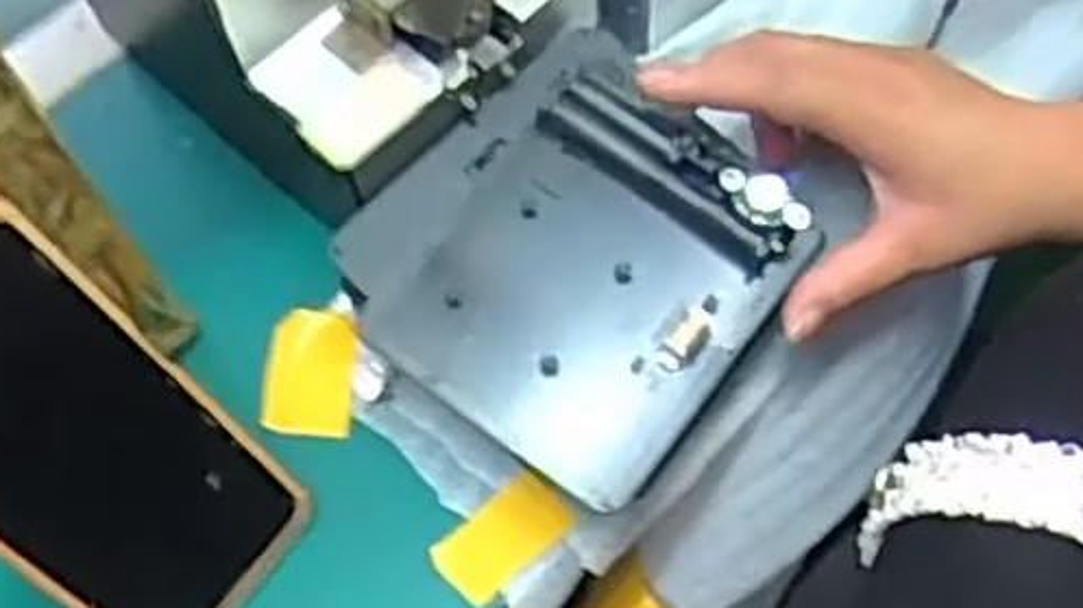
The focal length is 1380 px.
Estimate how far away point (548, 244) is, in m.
0.469
